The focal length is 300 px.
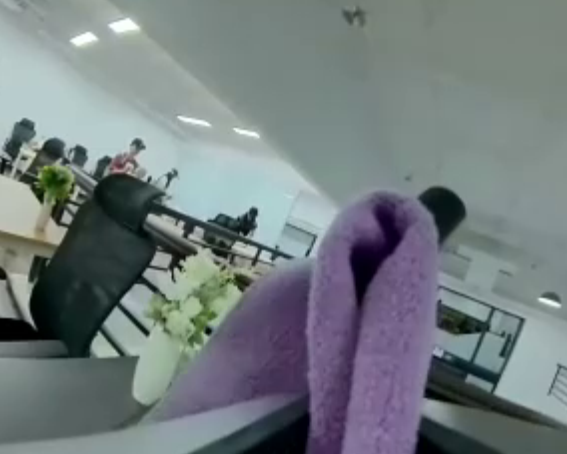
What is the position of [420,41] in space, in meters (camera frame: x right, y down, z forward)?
(1.191, -1.761, 2.360)

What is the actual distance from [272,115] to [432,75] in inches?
68.07

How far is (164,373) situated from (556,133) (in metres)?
3.74

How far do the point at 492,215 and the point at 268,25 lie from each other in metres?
4.40

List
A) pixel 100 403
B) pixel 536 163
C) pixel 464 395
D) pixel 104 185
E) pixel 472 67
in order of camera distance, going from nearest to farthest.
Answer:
pixel 100 403
pixel 464 395
pixel 104 185
pixel 472 67
pixel 536 163

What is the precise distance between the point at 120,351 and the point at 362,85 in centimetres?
326.2

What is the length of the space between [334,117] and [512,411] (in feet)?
11.27

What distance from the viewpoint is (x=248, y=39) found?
241.7 cm

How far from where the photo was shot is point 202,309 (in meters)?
0.53

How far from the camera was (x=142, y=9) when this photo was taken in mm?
1929

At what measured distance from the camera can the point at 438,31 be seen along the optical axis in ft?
7.10

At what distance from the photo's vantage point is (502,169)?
3276mm

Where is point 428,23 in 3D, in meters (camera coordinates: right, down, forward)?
(1.170, -1.809, 2.140)

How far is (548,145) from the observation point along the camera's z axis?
8.157 ft

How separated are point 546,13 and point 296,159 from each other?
3.08 meters

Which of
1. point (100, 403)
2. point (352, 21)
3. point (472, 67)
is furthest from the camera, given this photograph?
point (472, 67)

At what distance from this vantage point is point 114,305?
94.2cm

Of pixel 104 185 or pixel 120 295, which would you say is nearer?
pixel 120 295

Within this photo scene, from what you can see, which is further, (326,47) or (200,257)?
(326,47)

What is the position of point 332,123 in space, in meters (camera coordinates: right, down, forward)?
(0.564, -1.271, 3.539)

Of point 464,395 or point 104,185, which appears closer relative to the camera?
point 464,395

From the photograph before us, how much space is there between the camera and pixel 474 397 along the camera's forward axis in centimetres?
58.6

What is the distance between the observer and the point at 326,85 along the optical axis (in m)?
3.04
